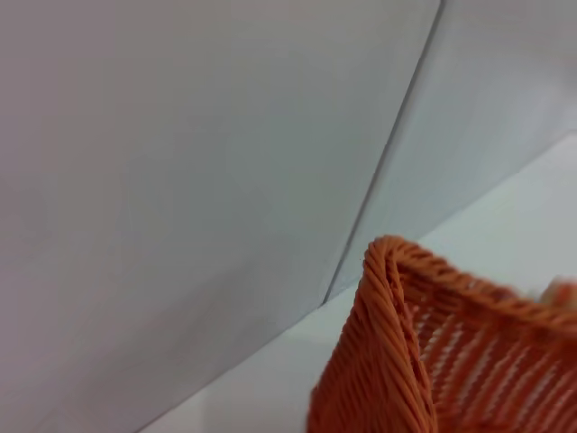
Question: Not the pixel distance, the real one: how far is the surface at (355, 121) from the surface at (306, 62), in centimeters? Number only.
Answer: 6.8

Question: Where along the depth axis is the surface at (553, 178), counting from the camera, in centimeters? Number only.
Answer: 59.6

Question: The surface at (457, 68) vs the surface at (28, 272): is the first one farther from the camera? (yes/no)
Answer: Yes.

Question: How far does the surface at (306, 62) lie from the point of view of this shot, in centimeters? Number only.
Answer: 22.8

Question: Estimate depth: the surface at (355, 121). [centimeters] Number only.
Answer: 28.8

